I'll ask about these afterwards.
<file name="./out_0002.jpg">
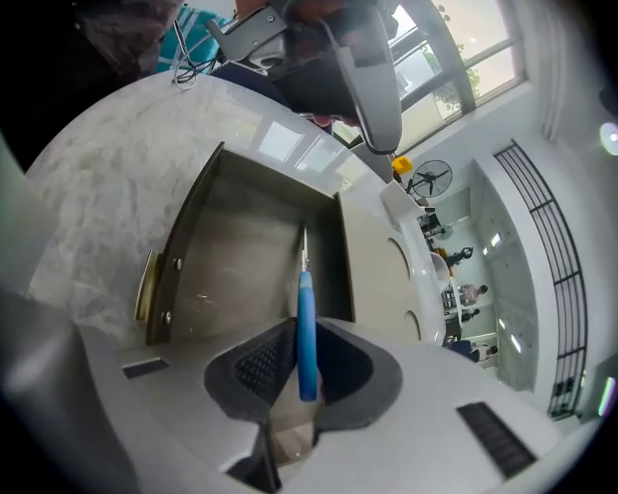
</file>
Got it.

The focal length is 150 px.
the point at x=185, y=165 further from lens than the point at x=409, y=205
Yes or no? no
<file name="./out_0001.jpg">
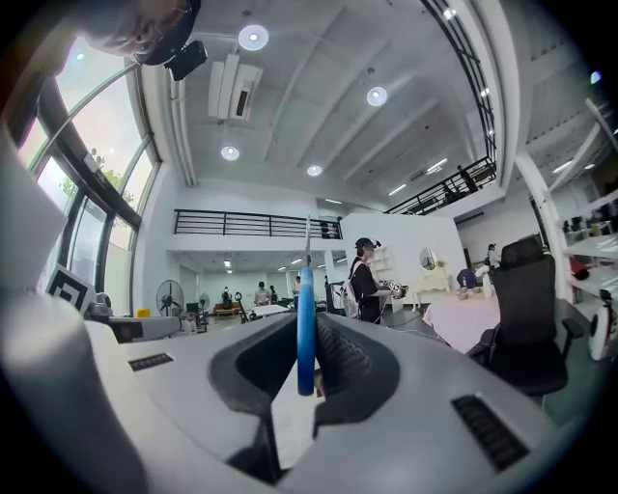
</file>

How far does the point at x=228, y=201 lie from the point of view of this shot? 4316 mm
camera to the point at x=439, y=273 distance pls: 2726 mm
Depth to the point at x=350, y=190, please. 6960 mm
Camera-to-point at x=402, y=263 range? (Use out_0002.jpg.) 201 mm
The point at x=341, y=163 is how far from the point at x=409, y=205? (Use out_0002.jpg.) 215 mm
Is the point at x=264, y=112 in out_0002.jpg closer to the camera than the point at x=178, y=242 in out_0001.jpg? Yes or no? yes
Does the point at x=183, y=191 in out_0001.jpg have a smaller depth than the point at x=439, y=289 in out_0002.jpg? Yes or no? no
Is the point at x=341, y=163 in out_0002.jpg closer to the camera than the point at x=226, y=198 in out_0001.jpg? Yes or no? yes
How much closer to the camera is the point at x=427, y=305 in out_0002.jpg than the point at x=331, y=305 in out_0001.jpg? 3834 mm
